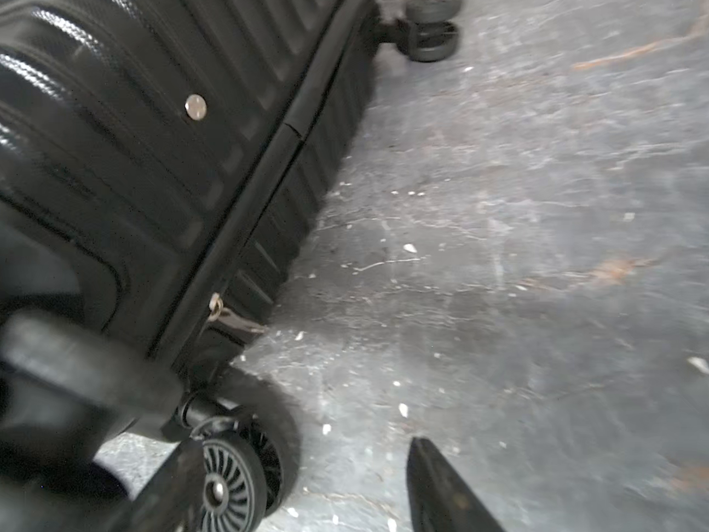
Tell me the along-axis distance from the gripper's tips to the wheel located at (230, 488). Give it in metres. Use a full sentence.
The wheel located at (230, 488) lies ahead of the gripper tips, along the gripper axis, by 0.060 m.
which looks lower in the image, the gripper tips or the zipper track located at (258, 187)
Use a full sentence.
The gripper tips are lower in the image.
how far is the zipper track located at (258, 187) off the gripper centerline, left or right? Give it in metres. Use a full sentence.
To be in line with the zipper track located at (258, 187), the fingertips should slide 0.034 m to the left.
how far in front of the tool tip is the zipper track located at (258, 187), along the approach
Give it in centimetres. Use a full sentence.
Looking down the gripper's axis, the fingertips are behind the zipper track located at (258, 187) by 14.2 cm.
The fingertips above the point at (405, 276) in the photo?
No.
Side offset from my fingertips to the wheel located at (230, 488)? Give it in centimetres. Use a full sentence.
The horizontal offset in the image from the tool tip to the wheel located at (230, 488) is 4.5 cm to the left.
